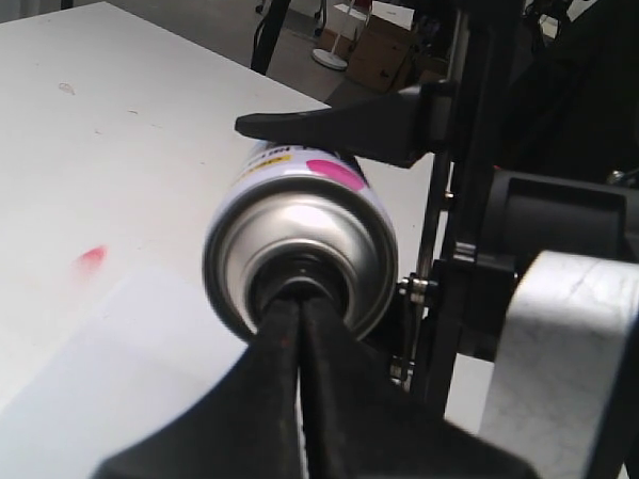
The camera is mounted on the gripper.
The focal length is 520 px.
Comparing the paper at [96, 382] with the spray can, the fingertips are nearer to the spray can.
